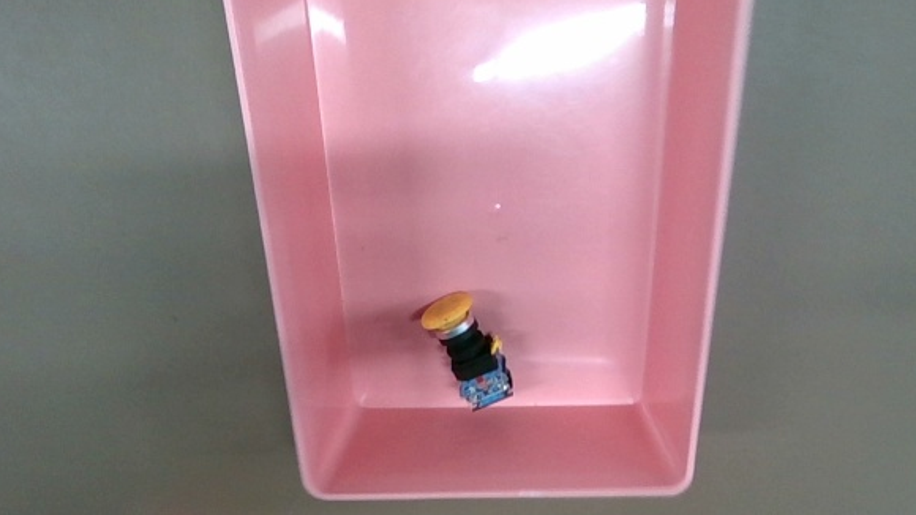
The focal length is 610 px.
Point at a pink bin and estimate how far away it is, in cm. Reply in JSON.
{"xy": [506, 133], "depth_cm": 39.3}
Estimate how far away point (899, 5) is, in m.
0.36
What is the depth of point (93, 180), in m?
0.41
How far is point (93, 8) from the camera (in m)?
0.37
